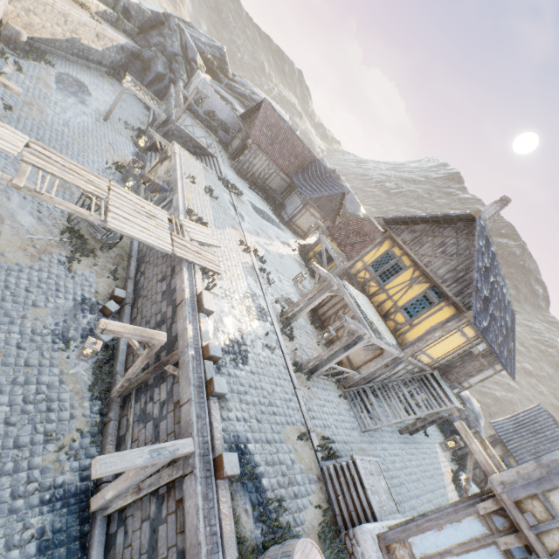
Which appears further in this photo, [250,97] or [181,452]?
[250,97]

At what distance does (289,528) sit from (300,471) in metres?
1.61

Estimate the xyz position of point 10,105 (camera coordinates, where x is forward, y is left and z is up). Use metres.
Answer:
(13.25, 12.73, 8.26)

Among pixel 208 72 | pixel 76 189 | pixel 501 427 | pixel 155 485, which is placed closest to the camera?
pixel 155 485

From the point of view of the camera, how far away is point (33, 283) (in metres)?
8.91

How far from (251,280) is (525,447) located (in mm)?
18897

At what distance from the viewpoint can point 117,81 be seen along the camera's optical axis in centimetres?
2789

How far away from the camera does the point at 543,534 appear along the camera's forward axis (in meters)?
4.54

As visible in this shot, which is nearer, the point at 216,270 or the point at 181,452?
the point at 181,452

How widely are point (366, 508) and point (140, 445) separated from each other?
6.13 m

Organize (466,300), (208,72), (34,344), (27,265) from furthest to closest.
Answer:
(208,72) > (466,300) > (27,265) > (34,344)

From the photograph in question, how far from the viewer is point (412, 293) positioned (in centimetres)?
1279

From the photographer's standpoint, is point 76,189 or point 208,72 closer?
point 76,189

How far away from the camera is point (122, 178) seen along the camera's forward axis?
1672cm

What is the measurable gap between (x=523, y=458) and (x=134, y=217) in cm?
2343

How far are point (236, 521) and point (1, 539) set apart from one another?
4.49 metres

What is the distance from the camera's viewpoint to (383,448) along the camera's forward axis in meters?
11.8

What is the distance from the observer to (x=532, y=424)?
56.7 feet

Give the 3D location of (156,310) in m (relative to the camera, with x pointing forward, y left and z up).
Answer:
(9.55, 4.19, -1.06)

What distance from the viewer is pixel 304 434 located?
27.5ft

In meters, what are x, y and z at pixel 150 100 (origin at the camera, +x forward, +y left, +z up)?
(20.75, 9.56, 13.26)

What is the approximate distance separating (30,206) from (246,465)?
12.1m

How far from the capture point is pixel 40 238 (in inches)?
398
